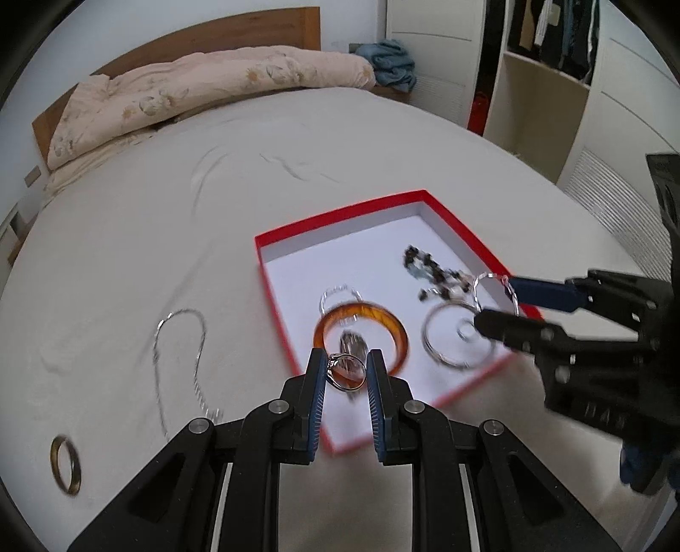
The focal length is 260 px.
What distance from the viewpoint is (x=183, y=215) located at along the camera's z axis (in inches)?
12.96

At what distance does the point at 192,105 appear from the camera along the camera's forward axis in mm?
742

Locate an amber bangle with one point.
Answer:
[361,308]

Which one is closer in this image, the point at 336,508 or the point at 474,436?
the point at 474,436

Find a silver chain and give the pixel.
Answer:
(156, 352)

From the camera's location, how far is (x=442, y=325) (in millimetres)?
218

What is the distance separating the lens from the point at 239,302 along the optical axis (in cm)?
23.5

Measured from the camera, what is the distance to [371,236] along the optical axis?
0.933 ft

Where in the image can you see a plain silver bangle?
[426, 341]

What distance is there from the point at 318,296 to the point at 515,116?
171.5 centimetres

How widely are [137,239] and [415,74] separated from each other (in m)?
1.71

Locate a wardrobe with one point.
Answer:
(552, 64)

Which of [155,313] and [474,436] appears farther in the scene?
[155,313]

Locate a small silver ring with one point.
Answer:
(346,373)

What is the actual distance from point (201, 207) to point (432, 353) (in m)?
0.37

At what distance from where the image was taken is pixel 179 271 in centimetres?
25.9

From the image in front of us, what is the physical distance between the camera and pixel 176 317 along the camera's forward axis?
0.22 metres

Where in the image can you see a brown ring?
(66, 465)

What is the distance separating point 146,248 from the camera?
288mm

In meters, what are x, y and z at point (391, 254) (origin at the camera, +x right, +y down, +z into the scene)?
(0.048, -0.035, 0.268)

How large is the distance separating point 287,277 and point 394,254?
0.11 meters

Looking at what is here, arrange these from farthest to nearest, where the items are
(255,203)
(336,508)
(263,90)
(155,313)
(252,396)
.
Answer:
(263,90), (255,203), (155,313), (252,396), (336,508)

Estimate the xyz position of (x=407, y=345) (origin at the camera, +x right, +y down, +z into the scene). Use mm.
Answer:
(49, 45, 199)
